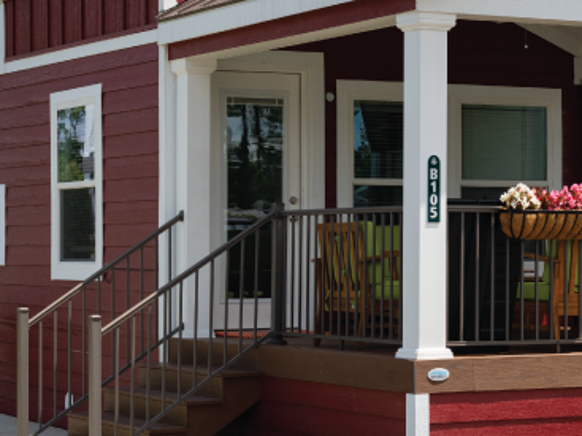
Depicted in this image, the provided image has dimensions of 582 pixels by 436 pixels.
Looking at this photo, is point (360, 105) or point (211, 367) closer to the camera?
point (211, 367)

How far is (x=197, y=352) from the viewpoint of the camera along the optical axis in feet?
29.9

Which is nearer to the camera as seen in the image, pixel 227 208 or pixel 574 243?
pixel 574 243

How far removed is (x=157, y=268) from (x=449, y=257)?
242 centimetres

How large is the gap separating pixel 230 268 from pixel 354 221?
4.85ft

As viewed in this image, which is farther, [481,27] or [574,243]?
[481,27]

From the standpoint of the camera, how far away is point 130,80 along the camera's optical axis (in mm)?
10006

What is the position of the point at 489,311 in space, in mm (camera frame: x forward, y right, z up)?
(8114, 1201, -566)

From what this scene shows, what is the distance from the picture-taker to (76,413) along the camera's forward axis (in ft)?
32.1

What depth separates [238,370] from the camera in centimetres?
863

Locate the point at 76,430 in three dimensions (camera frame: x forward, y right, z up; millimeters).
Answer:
(9141, -1454, -1443)

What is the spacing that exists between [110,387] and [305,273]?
65.4 inches

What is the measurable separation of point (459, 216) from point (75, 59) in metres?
3.96

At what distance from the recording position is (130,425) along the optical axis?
8.31 m

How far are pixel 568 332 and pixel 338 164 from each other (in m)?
2.95

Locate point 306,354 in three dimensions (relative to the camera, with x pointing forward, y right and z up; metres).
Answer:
(8.13, 0.10, -0.83)

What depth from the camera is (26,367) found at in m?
9.05

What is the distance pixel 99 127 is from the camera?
34.2 feet

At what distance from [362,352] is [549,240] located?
4.20ft

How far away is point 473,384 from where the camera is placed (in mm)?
7402

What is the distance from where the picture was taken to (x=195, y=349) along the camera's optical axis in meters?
8.45
